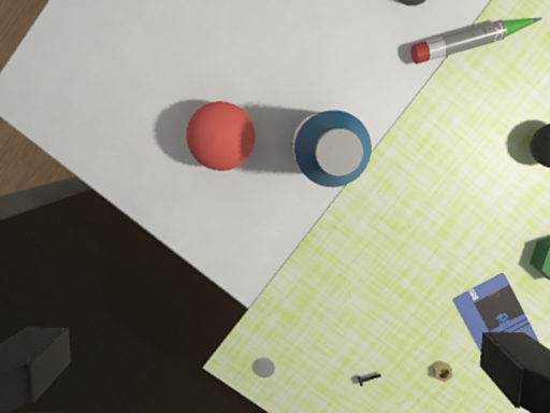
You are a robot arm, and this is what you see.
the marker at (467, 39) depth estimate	36.3 cm
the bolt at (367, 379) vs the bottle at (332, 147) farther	the bolt
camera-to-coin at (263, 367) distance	43.6 cm
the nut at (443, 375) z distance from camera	43.4 cm
